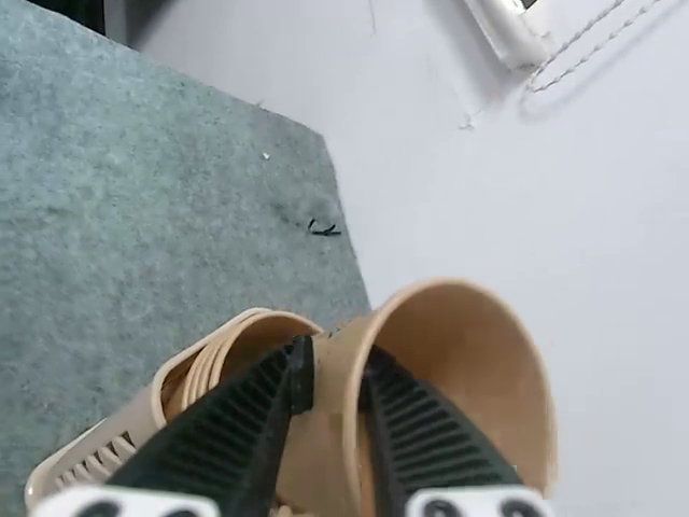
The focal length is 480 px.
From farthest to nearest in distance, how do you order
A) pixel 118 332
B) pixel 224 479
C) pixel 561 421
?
pixel 561 421 → pixel 118 332 → pixel 224 479

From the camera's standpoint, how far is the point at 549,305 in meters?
0.389

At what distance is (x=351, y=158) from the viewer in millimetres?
545

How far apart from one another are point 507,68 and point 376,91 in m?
0.152

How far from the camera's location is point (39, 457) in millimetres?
256

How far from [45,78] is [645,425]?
1.654 ft

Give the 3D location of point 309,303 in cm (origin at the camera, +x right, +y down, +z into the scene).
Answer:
(-4.0, 4.0, 43.9)

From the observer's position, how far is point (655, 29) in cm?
35.4

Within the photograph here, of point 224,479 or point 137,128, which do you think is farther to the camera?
point 137,128

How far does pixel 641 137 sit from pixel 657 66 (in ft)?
0.171

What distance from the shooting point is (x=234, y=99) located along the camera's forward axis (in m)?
0.498

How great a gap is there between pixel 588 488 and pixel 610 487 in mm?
16

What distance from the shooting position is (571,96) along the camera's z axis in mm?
390

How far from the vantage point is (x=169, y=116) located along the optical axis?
1.408ft

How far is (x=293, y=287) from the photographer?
43.6 cm

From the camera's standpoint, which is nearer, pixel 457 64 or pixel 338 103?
pixel 457 64

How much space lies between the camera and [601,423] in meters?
0.358

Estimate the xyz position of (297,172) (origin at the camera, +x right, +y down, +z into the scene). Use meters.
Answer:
(-0.060, -0.092, 0.514)

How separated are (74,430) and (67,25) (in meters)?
0.325

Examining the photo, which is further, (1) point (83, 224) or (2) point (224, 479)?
(1) point (83, 224)

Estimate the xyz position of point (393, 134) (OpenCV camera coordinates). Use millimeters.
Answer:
(42, -132, 509)

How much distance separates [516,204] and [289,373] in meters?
0.343

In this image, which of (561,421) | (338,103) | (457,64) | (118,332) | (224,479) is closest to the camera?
(224,479)
